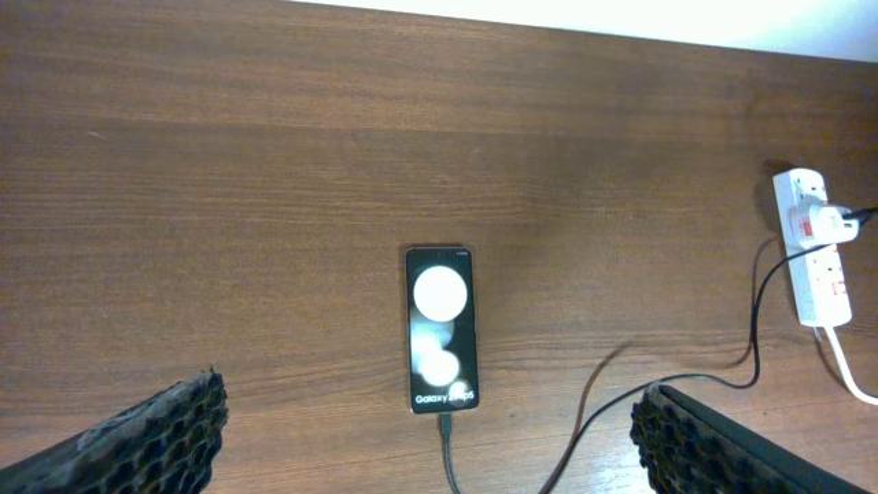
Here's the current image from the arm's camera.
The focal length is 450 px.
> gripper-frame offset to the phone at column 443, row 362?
0.2 in right, 9.1 in down and 11.1 in forward
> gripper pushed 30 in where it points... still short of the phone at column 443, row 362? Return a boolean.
False
